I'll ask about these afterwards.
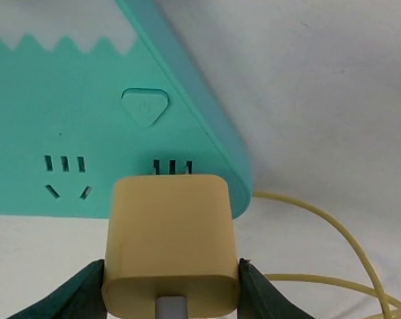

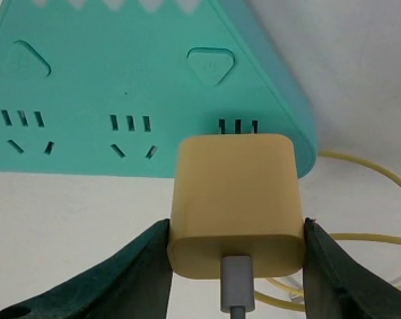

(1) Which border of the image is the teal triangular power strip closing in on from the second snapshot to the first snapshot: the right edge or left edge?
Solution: Left edge
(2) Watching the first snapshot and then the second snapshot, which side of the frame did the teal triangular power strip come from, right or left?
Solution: Left
